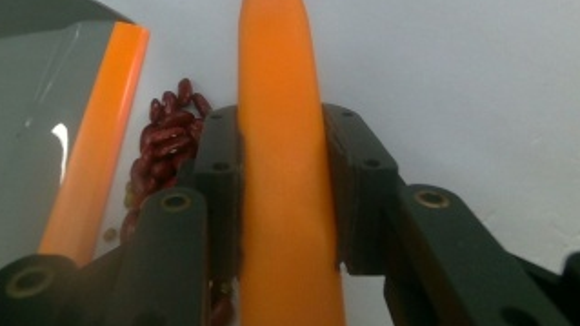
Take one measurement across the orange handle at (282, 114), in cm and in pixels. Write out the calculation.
Real size ~ 2.0 cm
Endpoints: (239, 115), (320, 114)
Apparent size = sqrt((320 - 239)**2 + (115 - 114)**2) = 81 px
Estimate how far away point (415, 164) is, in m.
0.167
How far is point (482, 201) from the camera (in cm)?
16.0
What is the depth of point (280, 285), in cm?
7.6
